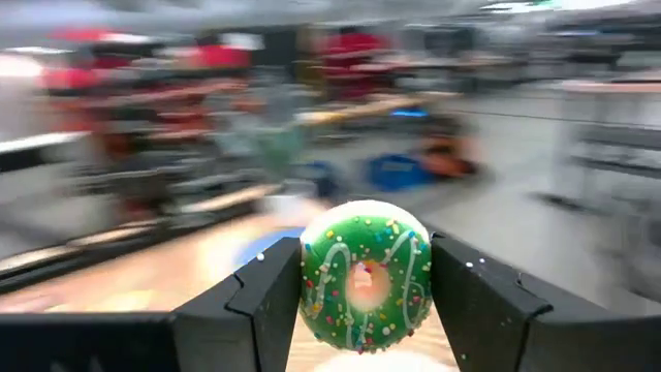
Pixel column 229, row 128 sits 2.26 m from the camera.
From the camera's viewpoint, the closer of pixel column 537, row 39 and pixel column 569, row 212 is pixel column 569, row 212.
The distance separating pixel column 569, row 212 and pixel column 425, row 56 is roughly 3.22 m.
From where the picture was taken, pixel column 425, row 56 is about 4.77 m away.
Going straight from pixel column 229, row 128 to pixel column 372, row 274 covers 2.32 m.
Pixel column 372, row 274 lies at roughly 0.09 m from the camera.
